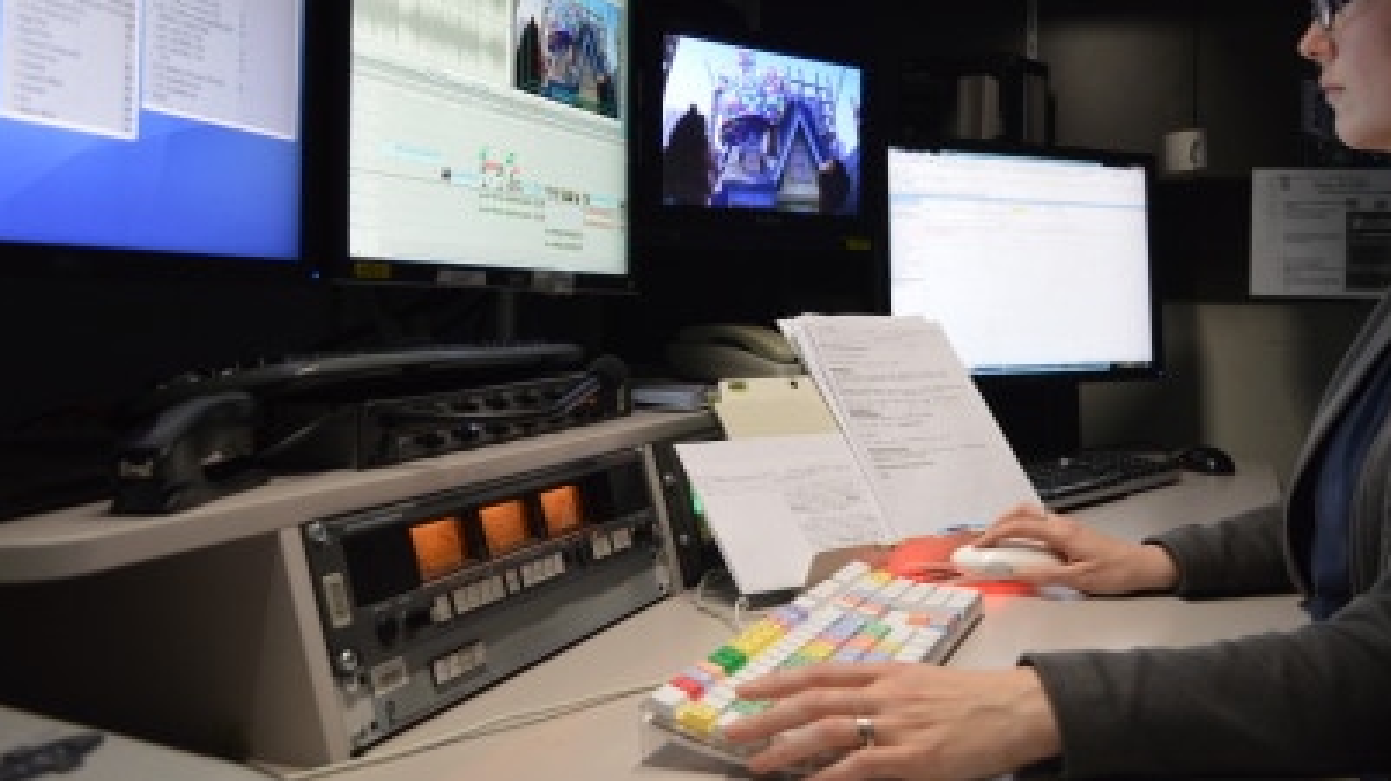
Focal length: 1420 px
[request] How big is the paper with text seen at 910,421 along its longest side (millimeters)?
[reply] Approximately 273 millimeters.
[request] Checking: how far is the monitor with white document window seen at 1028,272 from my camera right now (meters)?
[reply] I'd estimate 1.975 meters.
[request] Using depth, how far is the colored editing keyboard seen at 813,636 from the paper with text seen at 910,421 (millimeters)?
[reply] approx 436 millimeters
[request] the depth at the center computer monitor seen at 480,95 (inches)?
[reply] Estimated at 52.0 inches.
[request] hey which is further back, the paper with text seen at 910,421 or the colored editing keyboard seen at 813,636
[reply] I think the paper with text.
